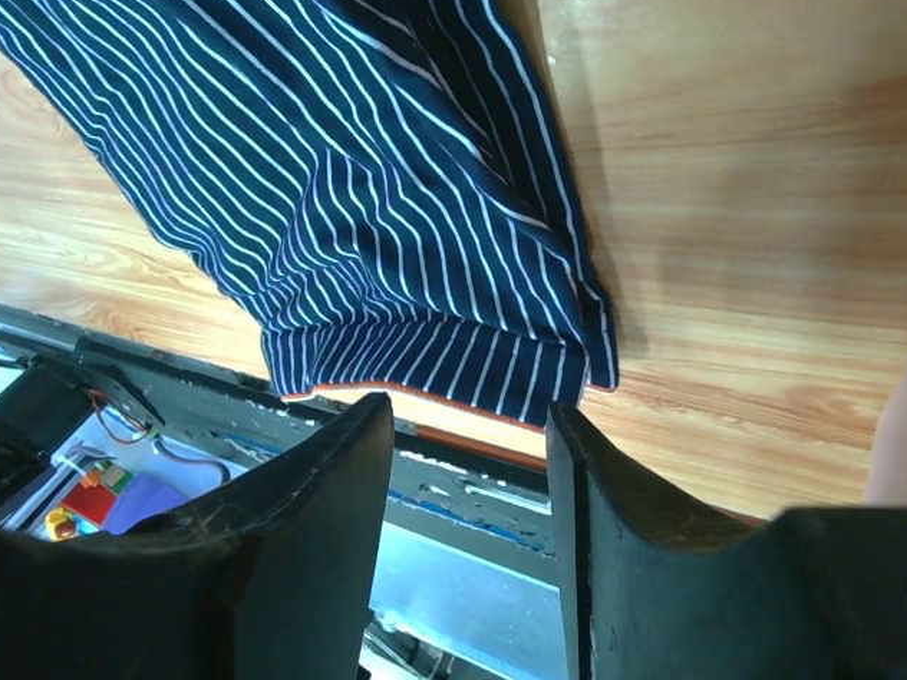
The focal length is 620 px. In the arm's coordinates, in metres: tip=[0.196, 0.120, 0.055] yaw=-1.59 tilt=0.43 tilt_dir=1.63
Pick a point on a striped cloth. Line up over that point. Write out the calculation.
Striped cloth: at (317, 131)
Where the gripper would land: (520, 311)
Offset right in the image ≈ -0.063 m
Offset up in the image ≈ 0.034 m
Image right, in the arm's axes = (cos(yaw), sin(yaw)) = (cos(-1.59), sin(-1.59)) = (-0.019, -1.000)
Image up, in the arm's axes = (-sin(yaw), cos(yaw)) = (1.000, -0.019)
Move = offset right × image right + offset up × image up = -0.063 × (-0.019, -1.000) + 0.034 × (1.000, -0.019) = (0.035, 0.062) m
Goal = tip + move = (0.196, 0.120) + (0.035, 0.062) = (0.231, 0.182) m
Length of the move = √(0.035² + 0.062²) = 0.071 m
Lined up before moving (within 0.02 m)? 0.071 ≥ 0.02, so no
